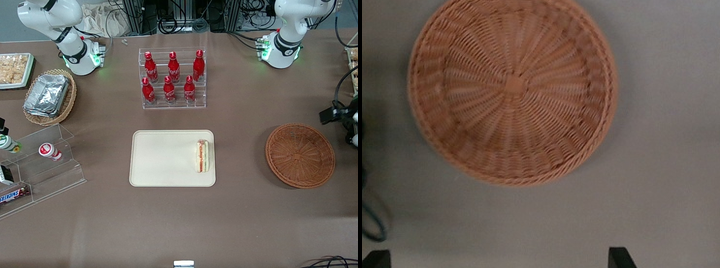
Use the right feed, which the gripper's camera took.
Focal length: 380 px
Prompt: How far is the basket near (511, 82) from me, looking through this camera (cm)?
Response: 56.5 centimetres

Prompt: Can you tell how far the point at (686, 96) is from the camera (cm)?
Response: 56.8 centimetres

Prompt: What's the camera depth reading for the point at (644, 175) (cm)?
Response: 61.3 centimetres

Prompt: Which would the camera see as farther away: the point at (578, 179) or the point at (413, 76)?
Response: The point at (578, 179)

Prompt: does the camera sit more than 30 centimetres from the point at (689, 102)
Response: Yes

